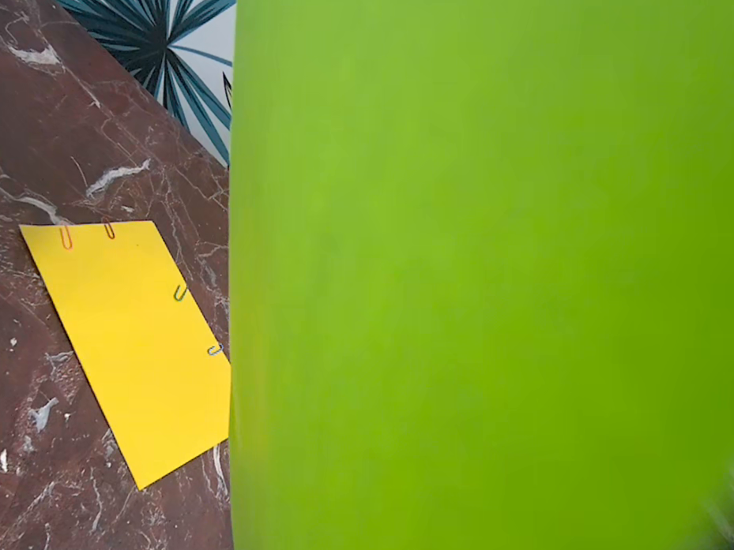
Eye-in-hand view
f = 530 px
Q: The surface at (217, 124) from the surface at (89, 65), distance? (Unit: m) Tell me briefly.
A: roughly 0.188 metres
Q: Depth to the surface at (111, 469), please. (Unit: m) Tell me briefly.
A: Around 0.333 metres.
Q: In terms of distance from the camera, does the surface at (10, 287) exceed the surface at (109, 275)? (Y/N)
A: N
